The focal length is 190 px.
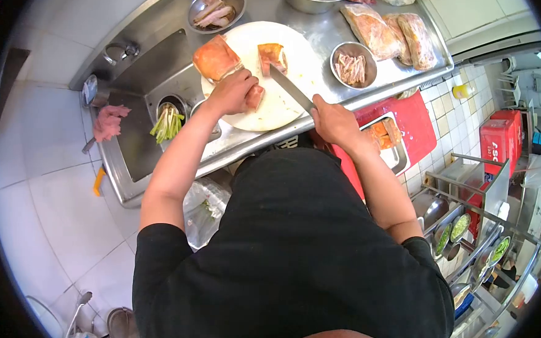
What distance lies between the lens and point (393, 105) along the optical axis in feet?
2.72

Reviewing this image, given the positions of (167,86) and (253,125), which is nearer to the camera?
(253,125)

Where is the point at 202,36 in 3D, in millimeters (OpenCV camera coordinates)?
(-273, -507, 571)

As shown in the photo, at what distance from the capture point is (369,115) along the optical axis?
841 mm

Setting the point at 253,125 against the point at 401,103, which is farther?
the point at 401,103

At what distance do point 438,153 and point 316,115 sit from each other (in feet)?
6.12

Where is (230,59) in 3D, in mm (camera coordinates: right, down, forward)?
(-116, -304, 462)

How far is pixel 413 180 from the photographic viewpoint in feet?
4.74

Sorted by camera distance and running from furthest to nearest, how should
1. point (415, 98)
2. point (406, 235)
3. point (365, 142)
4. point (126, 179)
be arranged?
1. point (415, 98)
2. point (126, 179)
3. point (365, 142)
4. point (406, 235)

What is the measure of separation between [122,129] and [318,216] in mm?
984

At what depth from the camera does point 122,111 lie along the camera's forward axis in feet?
2.28

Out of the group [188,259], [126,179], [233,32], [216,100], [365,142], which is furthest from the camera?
[126,179]

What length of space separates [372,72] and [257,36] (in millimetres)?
408

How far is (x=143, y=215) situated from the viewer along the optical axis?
0.898ft

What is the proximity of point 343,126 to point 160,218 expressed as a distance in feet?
1.26

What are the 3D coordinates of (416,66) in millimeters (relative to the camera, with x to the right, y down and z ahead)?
(559, -386, 484)

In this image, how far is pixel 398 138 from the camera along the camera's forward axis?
29.85 inches

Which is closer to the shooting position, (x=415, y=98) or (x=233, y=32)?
(x=233, y=32)

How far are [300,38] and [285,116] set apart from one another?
0.844 feet

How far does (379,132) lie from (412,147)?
275 mm

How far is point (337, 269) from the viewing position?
17.5 centimetres

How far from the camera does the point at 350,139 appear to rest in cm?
35.8

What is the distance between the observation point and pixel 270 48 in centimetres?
44.9
